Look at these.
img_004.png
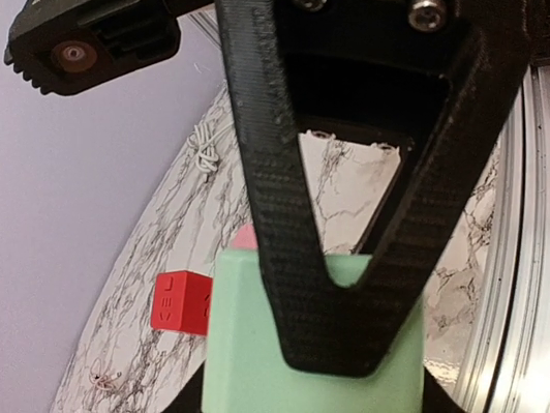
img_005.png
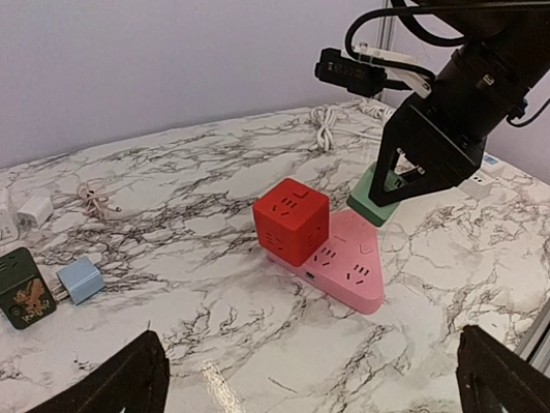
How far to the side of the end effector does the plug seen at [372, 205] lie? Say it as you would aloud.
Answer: Five centimetres to the right
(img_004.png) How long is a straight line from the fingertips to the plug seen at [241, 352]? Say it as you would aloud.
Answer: Five centimetres
